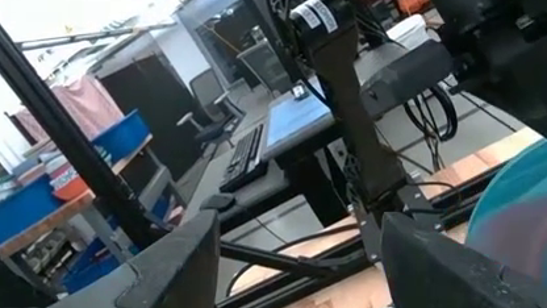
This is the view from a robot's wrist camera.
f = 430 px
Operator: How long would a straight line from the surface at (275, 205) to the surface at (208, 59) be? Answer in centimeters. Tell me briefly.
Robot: Roughly 430.5 cm in a straight line.
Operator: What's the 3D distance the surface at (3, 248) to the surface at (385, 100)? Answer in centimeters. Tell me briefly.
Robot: Just about 265.0 cm.
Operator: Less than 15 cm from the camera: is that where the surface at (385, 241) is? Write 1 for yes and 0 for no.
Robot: 1
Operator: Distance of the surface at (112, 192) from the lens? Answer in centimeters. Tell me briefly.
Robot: The surface at (112, 192) sits about 66.3 cm away.
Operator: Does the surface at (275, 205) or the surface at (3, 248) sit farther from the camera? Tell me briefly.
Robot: Farther: the surface at (3, 248)
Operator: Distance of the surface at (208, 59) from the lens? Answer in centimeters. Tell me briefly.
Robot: It's 510.8 cm away.
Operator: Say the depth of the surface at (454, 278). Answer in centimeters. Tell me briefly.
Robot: Somewhere near 7.3 cm.
